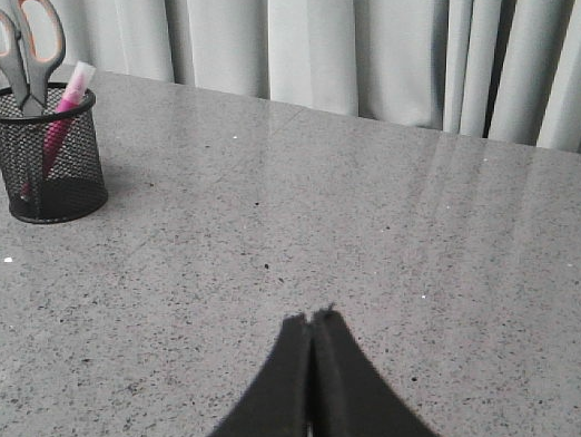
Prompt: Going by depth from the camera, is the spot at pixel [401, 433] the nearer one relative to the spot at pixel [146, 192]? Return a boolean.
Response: true

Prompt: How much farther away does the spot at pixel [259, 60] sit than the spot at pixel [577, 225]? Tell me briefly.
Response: Around 0.274 m deeper.

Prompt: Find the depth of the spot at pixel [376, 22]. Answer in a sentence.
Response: The spot at pixel [376, 22] sits about 0.670 m away.

